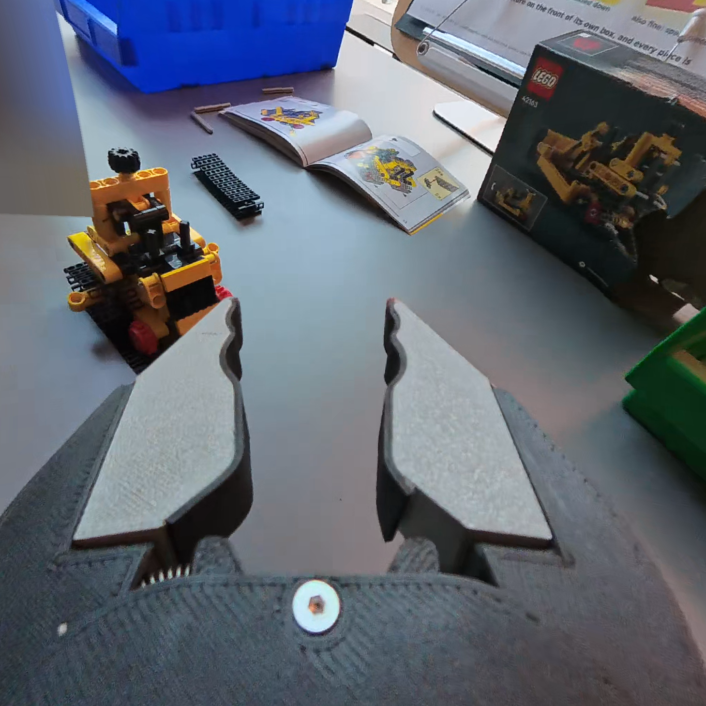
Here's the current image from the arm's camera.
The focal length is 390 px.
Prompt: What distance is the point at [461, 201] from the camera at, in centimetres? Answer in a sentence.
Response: Looking through the camera, the point at [461, 201] is about 35.7 cm away.

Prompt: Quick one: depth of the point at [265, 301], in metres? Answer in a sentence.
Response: Seen from the camera, the point at [265, 301] lies at a depth of 0.236 m.

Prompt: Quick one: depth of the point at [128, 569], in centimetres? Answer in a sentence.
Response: The point at [128, 569] sits 5.5 cm from the camera.

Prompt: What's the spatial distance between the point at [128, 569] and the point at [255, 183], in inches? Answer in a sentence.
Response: distance from the point at [128, 569] to the point at [255, 183] is roughly 12.3 in

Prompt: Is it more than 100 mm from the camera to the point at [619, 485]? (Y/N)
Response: Y

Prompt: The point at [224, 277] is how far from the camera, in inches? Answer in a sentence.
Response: From the viewpoint of this photo, the point at [224, 277] is 9.5 in away.

